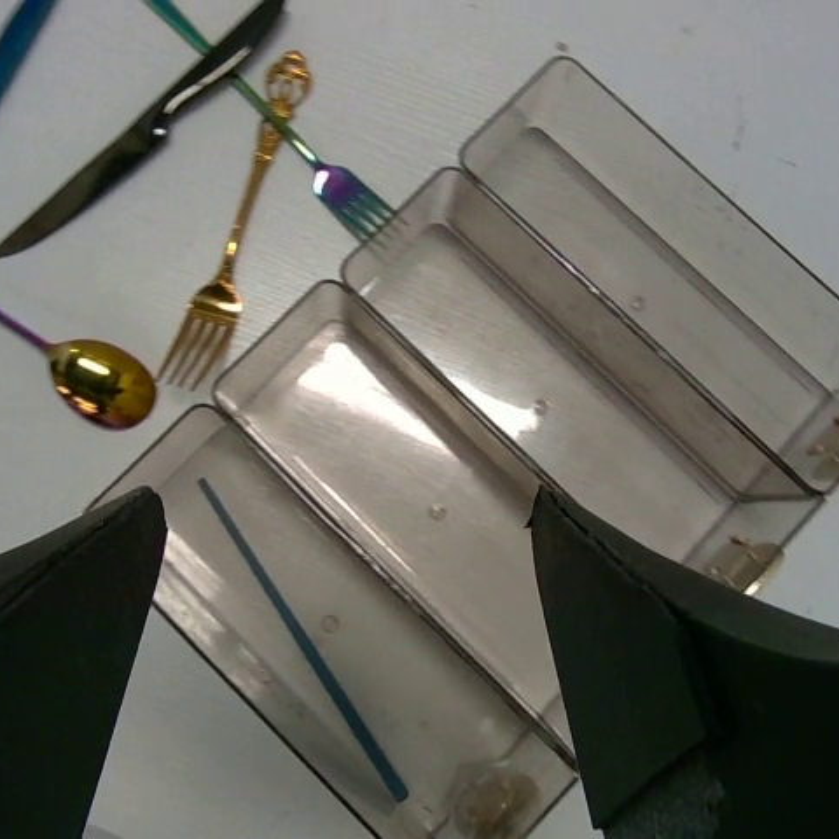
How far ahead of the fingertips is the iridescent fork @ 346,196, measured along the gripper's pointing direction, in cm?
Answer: 25.3 cm
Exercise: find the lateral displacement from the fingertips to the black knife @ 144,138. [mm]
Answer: left 122 mm
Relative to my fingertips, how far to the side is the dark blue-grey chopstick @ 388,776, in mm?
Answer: right 13 mm
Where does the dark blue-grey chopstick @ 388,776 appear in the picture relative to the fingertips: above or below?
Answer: below
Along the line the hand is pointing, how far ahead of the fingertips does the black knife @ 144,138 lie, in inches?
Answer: 10.8 in
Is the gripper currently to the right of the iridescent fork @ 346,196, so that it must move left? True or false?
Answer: true
